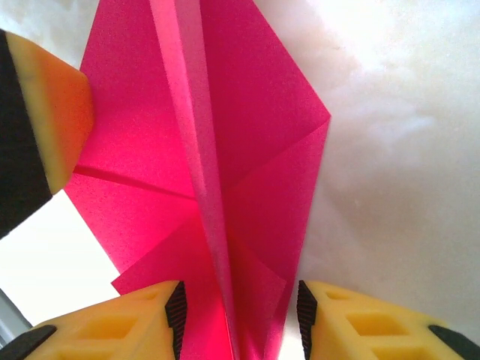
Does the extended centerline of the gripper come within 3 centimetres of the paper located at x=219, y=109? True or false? false
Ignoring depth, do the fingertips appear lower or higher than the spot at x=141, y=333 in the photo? higher
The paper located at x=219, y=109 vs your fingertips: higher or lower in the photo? higher
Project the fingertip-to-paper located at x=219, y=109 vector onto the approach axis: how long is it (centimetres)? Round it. approximately 3 centimetres
